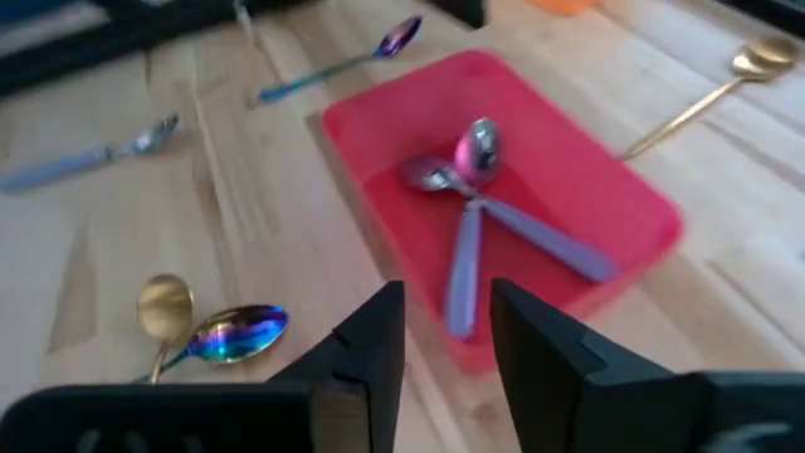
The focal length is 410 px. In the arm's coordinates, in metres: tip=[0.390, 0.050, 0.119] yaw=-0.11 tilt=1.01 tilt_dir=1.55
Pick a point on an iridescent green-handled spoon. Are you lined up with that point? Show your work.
Iridescent green-handled spoon: pixel (235, 334)
Spot straight below the gripper: (467, 409)
Gap right in the picture ~ -0.129 m
Gap up in the picture ~ 0.041 m
Picture right, in the arm's axes = (cos(yaw), sin(yaw)) = (cos(-0.11), sin(-0.11)) = (0.994, -0.110)
Picture up, in the arm's axes = (-sin(yaw), cos(yaw)) = (0.110, 0.994)
Move = gap right * picture right + gap up * picture up = -0.129 * (0.994, -0.110) + 0.041 * (0.110, 0.994) = (-0.124, 0.055) m
Target = tip + move = (0.390, 0.050) + (-0.124, 0.055) = (0.266, 0.105) m
Distance to move = sqrt((-0.124)**2 + 0.055**2) = 0.136 m
Lined up (within 0.02 m)? 0.136 >= 0.02, so no
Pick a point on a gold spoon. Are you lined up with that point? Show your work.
Gold spoon: pixel (166, 296)
Spot straight below the gripper: (467, 409)
Gap right in the picture ~ -0.174 m
Gap up in the picture ~ 0.062 m
Picture right, in the arm's axes = (cos(yaw), sin(yaw)) = (cos(-0.11), sin(-0.11)) = (0.994, -0.110)
Picture up, in the arm's axes = (-sin(yaw), cos(yaw)) = (0.110, 0.994)
Move = gap right * picture right + gap up * picture up = -0.174 * (0.994, -0.110) + 0.062 * (0.110, 0.994) = (-0.166, 0.081) m
Target = tip + move = (0.390, 0.050) + (-0.166, 0.081) = (0.224, 0.131) m
Distance to move = sqrt((-0.166)**2 + 0.081**2) = 0.185 m
Lined up (within 0.02 m)? 0.185 >= 0.02, so no
